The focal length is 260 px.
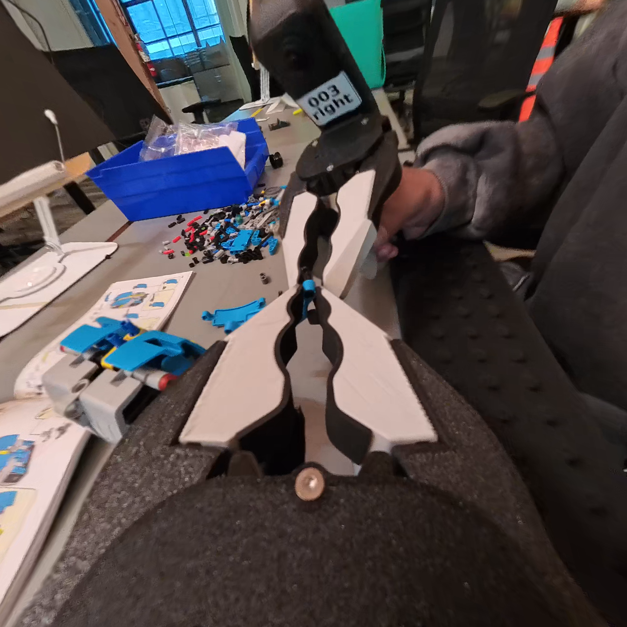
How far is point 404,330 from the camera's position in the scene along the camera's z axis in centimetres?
23.0

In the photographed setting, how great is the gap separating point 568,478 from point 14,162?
0.623 metres

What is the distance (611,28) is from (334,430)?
346mm

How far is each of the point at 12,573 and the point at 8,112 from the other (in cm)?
51.1

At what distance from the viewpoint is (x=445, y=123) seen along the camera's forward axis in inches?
43.07

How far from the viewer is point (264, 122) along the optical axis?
105.6 centimetres

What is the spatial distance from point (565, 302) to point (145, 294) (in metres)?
0.438

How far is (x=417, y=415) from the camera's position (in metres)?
0.069

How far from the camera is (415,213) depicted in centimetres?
21.5

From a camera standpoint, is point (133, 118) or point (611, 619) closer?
point (611, 619)

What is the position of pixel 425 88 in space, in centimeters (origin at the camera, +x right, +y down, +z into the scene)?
(48.5, -97.8, 114.1)

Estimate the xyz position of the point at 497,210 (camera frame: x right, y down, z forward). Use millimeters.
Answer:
(177, -99, 253)

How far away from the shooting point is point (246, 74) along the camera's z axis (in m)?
2.405

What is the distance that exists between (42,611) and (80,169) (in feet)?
1.796

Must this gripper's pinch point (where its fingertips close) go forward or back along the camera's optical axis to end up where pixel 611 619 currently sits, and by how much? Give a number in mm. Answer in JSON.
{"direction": "back", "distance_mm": 49}

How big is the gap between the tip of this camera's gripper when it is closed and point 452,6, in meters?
1.512

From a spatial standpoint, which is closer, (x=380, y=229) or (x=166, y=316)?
(x=380, y=229)

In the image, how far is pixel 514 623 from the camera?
3.7 centimetres

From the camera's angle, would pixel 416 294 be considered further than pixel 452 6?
No

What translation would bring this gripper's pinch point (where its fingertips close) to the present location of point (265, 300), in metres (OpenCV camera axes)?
(-0.053, 0.000, 0.134)

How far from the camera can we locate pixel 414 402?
0.072m

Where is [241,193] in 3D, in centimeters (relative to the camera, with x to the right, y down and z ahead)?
(-13.5, -22.5, 49.3)

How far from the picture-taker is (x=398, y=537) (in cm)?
4.5

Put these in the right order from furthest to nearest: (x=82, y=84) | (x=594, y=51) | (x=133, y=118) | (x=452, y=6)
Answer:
(x=133, y=118), (x=82, y=84), (x=452, y=6), (x=594, y=51)

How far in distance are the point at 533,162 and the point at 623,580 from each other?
0.993 feet

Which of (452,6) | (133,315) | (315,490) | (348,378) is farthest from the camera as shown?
(452,6)

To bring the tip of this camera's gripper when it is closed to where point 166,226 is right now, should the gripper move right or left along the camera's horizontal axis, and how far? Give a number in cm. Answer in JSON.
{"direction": "left", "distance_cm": 28.2}
